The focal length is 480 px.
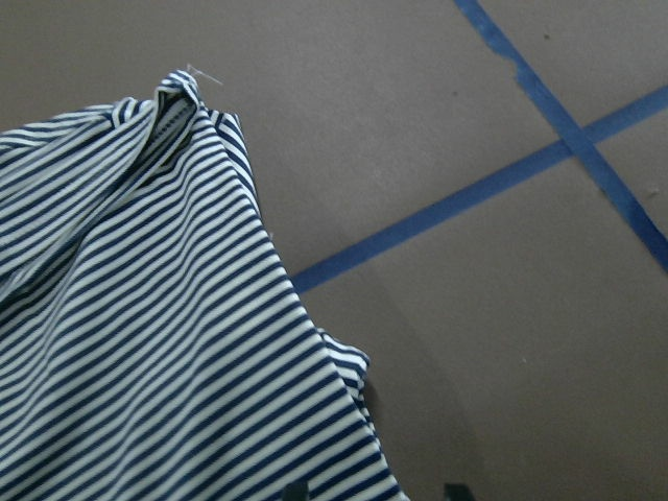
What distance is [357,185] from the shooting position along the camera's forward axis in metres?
0.234

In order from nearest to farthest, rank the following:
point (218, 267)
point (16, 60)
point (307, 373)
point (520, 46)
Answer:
point (307, 373) → point (218, 267) → point (520, 46) → point (16, 60)

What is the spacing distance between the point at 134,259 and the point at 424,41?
18.4cm

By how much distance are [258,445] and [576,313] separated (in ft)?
0.452

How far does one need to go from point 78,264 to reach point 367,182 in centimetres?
14.0

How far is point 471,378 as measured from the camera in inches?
7.78

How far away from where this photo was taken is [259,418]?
0.179 metres

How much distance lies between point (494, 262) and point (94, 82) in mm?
244

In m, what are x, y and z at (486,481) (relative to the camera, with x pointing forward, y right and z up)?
(0.185, 0.058, -0.089)

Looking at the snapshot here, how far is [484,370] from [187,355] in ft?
0.396

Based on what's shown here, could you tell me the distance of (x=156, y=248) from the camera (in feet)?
0.722

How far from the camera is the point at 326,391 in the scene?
7.00 inches

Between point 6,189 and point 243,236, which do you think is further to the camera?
point 6,189

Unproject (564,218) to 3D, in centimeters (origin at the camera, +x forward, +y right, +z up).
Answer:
(21.3, 10.1, 1.3)

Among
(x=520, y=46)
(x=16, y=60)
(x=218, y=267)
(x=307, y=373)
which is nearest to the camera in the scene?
(x=307, y=373)

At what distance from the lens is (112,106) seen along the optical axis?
258 mm

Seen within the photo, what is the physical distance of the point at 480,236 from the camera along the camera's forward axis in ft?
0.710

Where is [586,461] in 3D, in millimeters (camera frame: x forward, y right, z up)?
(182, 95, -80)

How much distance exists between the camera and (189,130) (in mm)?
235

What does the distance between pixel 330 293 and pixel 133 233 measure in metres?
0.096

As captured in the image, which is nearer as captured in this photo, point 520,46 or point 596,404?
point 596,404

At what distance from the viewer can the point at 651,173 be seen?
8.41 inches

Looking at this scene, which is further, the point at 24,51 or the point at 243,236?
the point at 24,51
